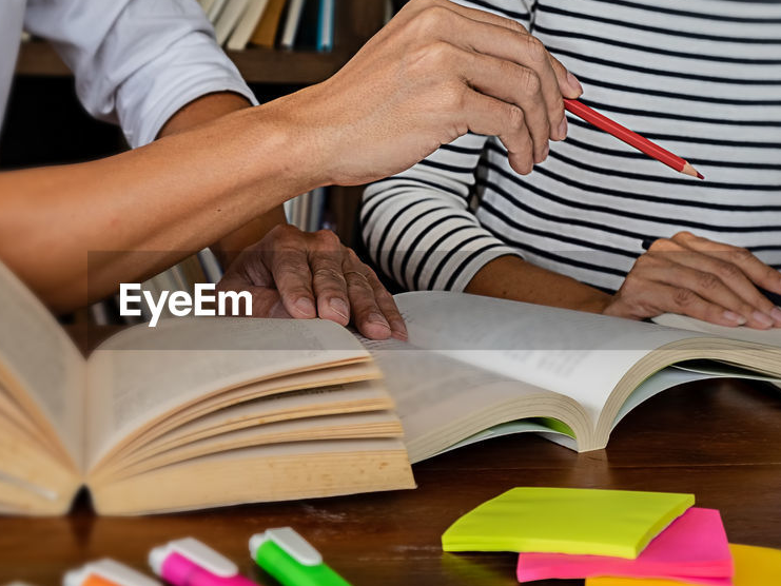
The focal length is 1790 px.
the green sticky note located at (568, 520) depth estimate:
69 centimeters
